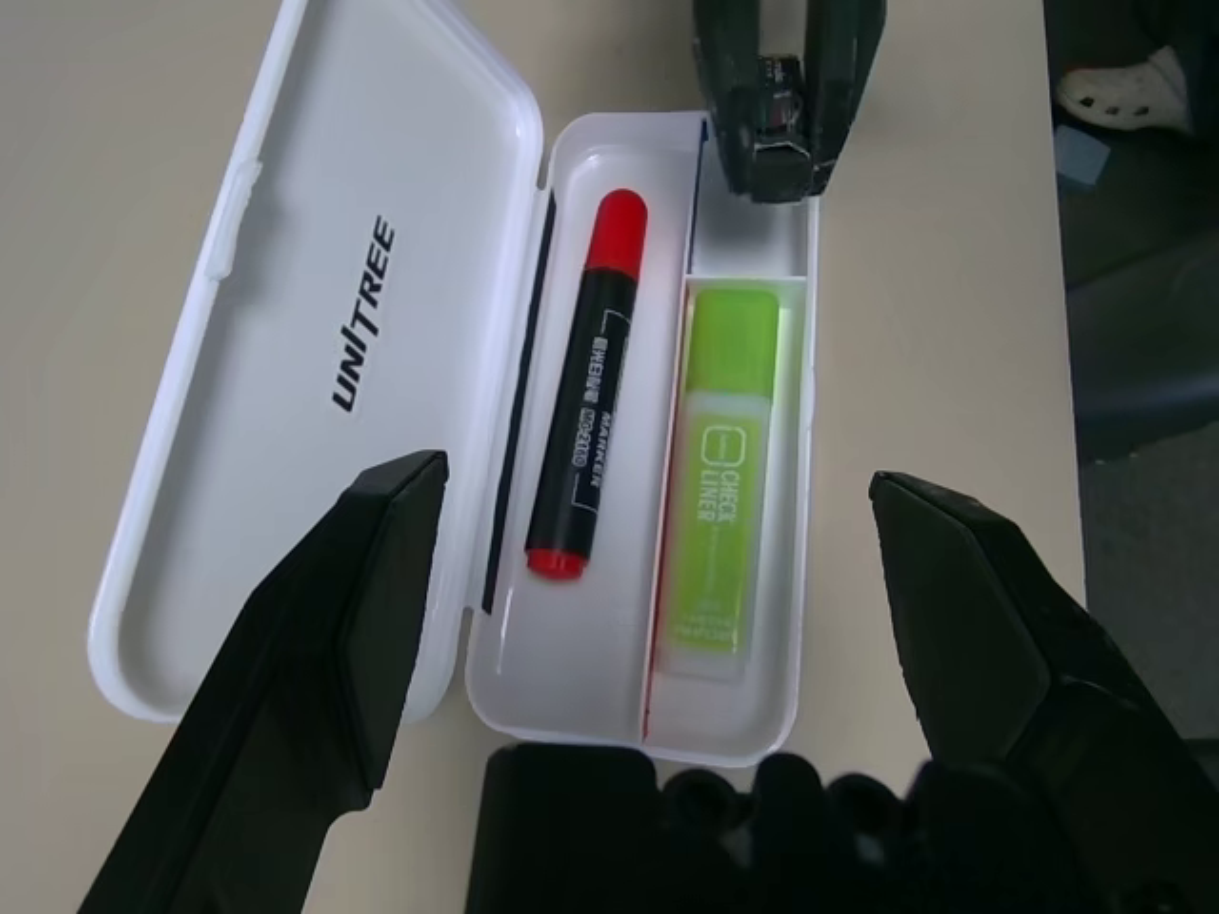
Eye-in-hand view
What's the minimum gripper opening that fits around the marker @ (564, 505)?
The marker @ (564, 505): about 1.7 cm.
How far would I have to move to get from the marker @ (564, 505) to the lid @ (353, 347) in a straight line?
Just about 6.9 cm.
